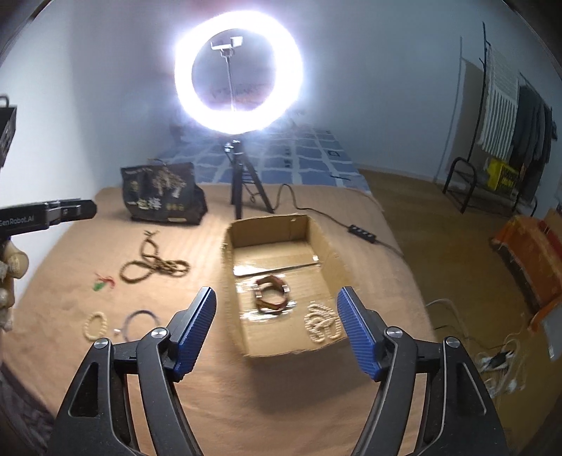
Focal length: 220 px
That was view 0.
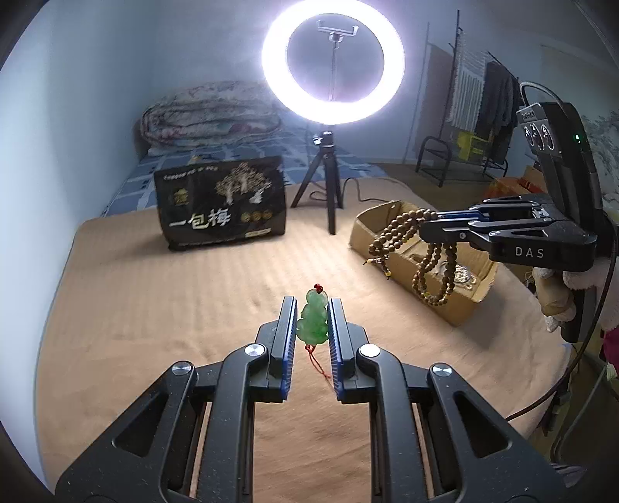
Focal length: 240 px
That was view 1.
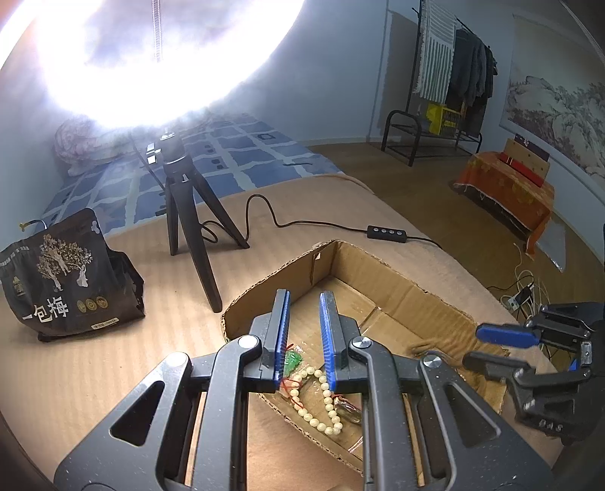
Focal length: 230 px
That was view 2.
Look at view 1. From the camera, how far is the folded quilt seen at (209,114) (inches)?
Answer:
~36.0 in.
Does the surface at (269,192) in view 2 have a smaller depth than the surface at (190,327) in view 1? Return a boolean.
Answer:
False
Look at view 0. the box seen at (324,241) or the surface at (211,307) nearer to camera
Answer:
The surface at (211,307).
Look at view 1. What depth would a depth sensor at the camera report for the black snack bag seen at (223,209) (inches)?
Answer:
~15.7 in.
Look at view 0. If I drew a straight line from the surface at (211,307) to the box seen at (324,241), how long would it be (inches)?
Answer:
~11.7 in.
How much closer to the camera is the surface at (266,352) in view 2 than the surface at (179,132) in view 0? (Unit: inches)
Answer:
39.5 in.
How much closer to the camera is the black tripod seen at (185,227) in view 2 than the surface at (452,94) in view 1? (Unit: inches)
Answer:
47.1 in.
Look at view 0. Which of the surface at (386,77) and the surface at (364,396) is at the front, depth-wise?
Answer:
The surface at (364,396).
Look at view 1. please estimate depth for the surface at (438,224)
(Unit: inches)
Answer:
~6.7 in.
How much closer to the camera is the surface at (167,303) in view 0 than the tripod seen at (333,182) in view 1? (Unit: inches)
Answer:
5.6 in.
